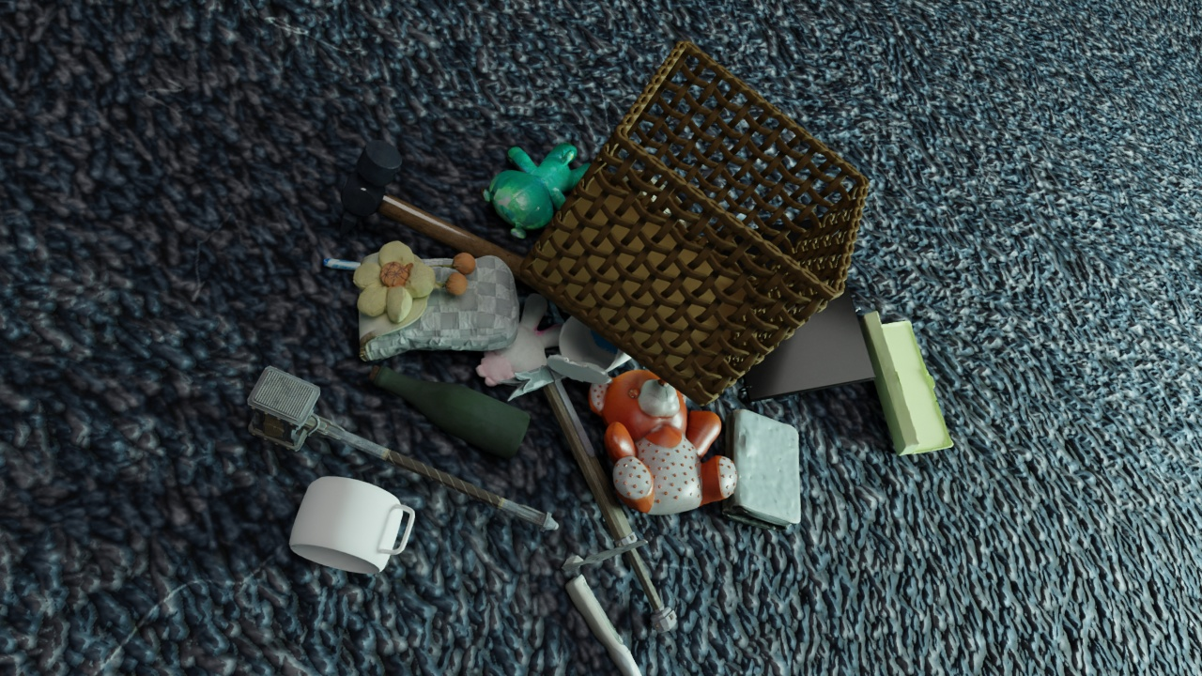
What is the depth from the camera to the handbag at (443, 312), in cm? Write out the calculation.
Opposite edges: (358, 317), (519, 304)
Actual size across the line of sight ≈ 17.3 cm
Apparent size = √((519 − 358)² + (317 − 304)²) = 162 px
Focal length ≈ 860 px
Distance = focal length × actual size / apparent size = 860 × 17.3 / 162 = 91.8 cm
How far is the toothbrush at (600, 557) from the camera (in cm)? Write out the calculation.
Opposite edges: (562, 568), (645, 540)
Actual size across the line of sight ≈ 8.7 cm
Apparent size = √((645 − 562)² + (568 − 540)²) = 88 px
Distance = focal length × actual size / apparent size = 860 × 8.7 / 88 = 85.0 cm
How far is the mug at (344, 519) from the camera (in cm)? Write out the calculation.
Opposite edges: (299, 508), (406, 544)
Actual size across the line of sight ≈ 10.8 cm
Apparent size = √((406 − 299)² + (544 − 508)²) = 113 px
Distance = focal length × actual size / apparent size = 860 × 10.8 / 113 = 82.2 cm
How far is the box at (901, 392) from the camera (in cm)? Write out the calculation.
Opposite edges: (875, 311), (918, 453)
Actual size across the line of sight ≈ 19.9 cm
Apparent size = √((918 − 875)² + (453 − 311)²) = 148 px
Distance = focal length × actual size / apparent size = 860 × 19.9 / 148 = 115.6 cm
